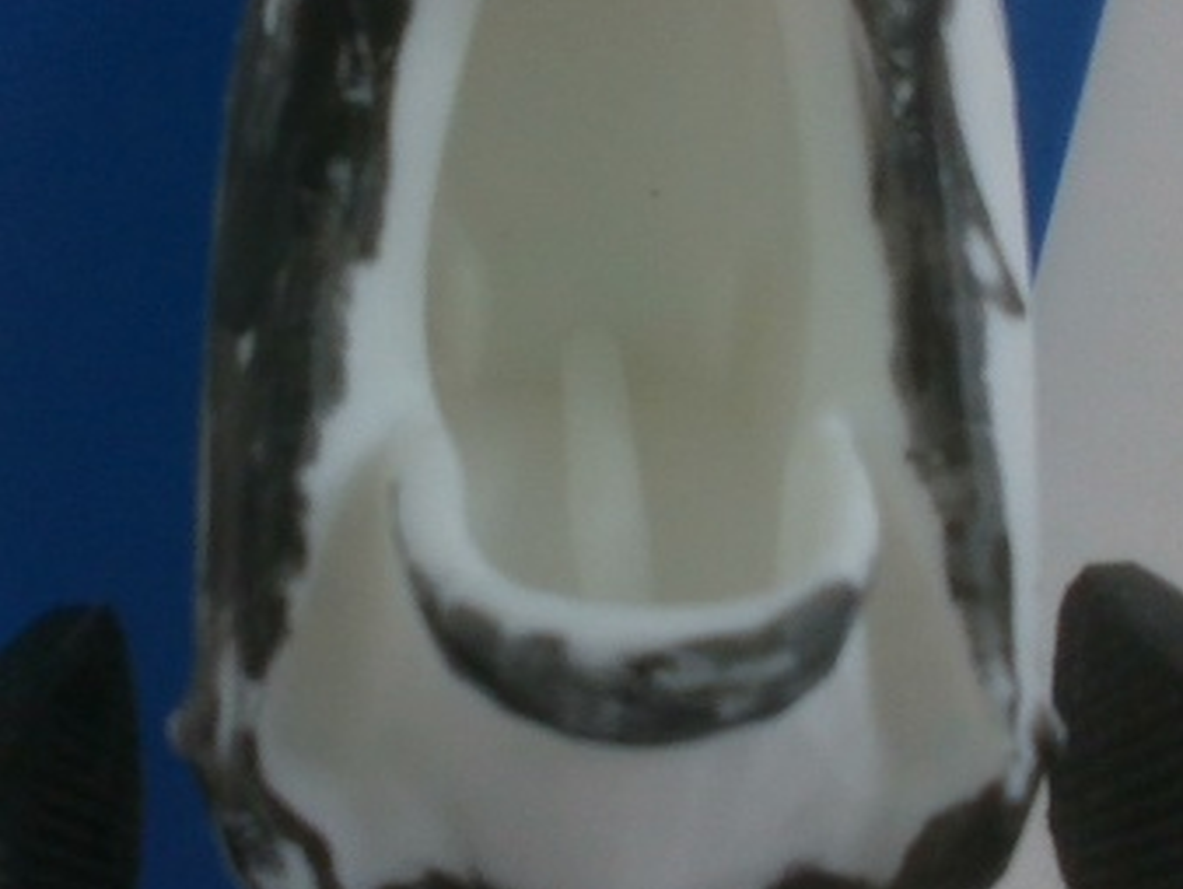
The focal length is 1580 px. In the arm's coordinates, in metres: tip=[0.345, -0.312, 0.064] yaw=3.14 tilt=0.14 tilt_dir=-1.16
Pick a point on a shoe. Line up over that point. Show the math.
Shoe: pixel (617, 313)
Where the gripper would land: (624, 545)
Error right in the image ≈ 0.001 m
Error up in the image ≈ 0.033 m
Image right, in the arm's axes = (cos(yaw), sin(yaw)) = (cos(3.14), sin(3.14)) = (-1.000, 0.002)
Image up, in the arm's axes = (-sin(yaw), cos(yaw)) = (-0.002, -1.000)
Move = error right × image right + error up × image up = 0.001 × (-1.000, 0.002) + 0.033 × (-0.002, -1.000) = (-0.001, -0.033) m
New position = tip + move = (0.345, -0.312) + (-0.001, -0.033) = (0.344, -0.345) m
Length of the move = √((-0.001)² + (-0.033)²) = 0.033 m
Lined up to begin with (within 0.02 m)? 0.033 ≥ 0.02, so no
